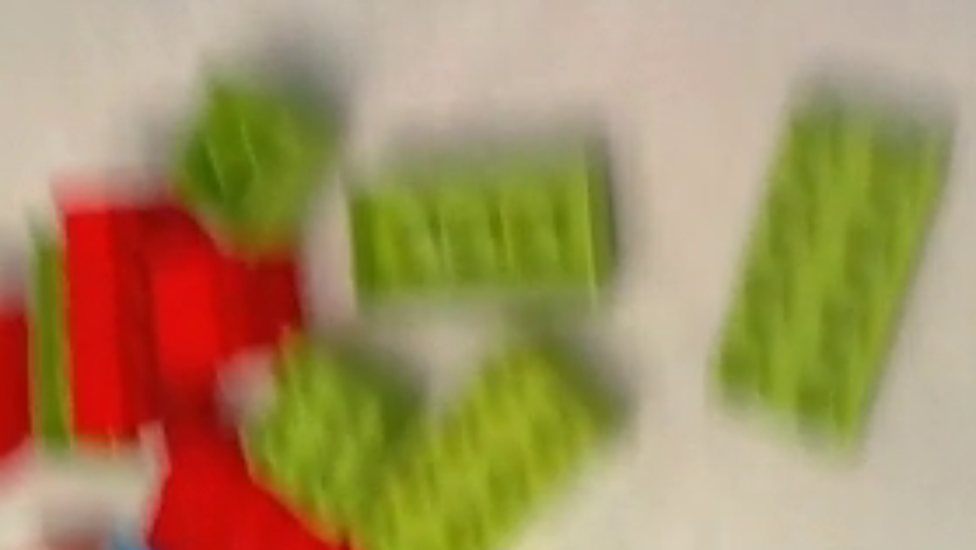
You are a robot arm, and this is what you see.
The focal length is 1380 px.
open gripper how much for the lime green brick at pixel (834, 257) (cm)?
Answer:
3.3 centimeters.
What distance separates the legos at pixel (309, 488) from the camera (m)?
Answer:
0.317 meters.
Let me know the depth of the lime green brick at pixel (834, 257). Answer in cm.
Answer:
27.4 centimeters.
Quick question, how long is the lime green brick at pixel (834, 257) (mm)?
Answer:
66 millimeters.
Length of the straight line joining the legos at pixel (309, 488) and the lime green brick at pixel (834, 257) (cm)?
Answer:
13.2 centimeters.
